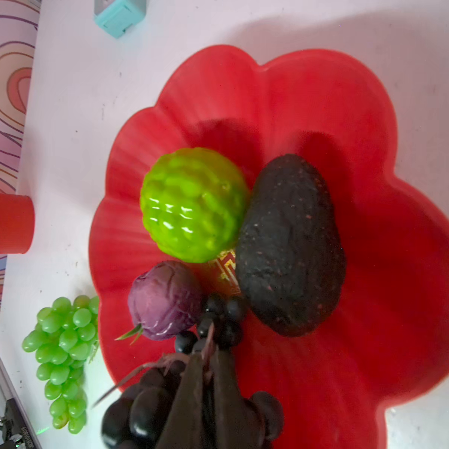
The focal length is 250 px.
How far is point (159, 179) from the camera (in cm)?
17.1
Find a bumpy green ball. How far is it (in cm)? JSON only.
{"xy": [194, 191], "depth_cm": 16.1}
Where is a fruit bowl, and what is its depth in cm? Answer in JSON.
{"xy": [309, 105], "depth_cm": 14.1}
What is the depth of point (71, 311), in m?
0.294
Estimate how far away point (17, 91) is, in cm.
54.8
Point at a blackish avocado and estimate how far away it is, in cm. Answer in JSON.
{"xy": [289, 251], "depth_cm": 12.9}
